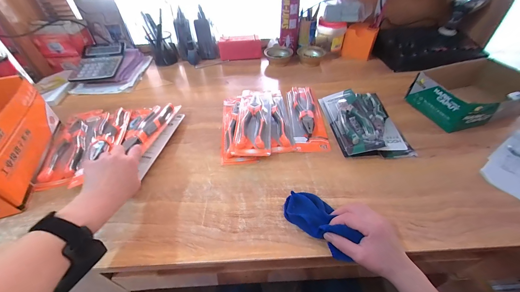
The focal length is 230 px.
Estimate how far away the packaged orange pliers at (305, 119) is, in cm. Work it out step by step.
Edges: (302, 87), (312, 152)
Actual size across the view ≈ 17.0 cm
Size in pixels = √((312 − 302)² + (152 − 87)²) = 66 px
Depth = focal length × actual size ÷ size in pixels = 230 × 17.0 ÷ 66 = 59.2 cm
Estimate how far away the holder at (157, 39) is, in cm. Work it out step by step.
Edges: (143, 11), (164, 66)
Actual size across the view ≈ 21.0 cm
Size in pixels = √((164 − 143)² + (66 − 11)²) = 59 px
Depth = focal length × actual size ÷ size in pixels = 230 × 21.0 ÷ 59 = 81.9 cm
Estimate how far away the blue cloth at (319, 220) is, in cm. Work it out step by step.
Edges: (283, 205), (353, 261)
Actual size across the view ≈ 14.6 cm
Size in pixels = √((353 − 283)² + (261 − 205)²) = 90 px
Depth = focal length × actual size ÷ size in pixels = 230 × 14.6 ÷ 90 = 37.3 cm
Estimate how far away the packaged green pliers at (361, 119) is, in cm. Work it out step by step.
Edges: (318, 100), (416, 155)
Actual size across the view ≈ 27.3 cm
Size in pixels = √((416 − 318)² + (155 − 100)²) = 112 px
Depth = focal length × actual size ÷ size in pixels = 230 × 27.3 ÷ 112 = 56.1 cm
